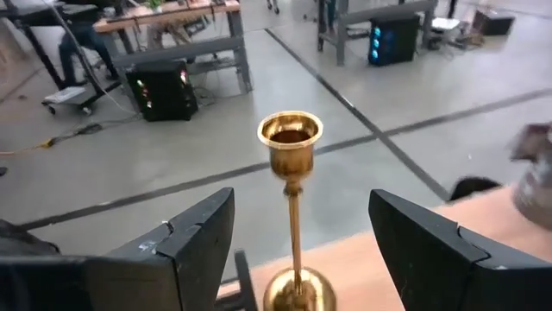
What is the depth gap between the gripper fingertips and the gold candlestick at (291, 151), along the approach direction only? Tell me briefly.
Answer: About 3.3cm.
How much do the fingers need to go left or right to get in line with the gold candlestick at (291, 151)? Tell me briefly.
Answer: About 0.3cm to the left.
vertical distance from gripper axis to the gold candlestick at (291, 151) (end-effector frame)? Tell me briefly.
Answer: 1.1cm up relative to the gripper axis.
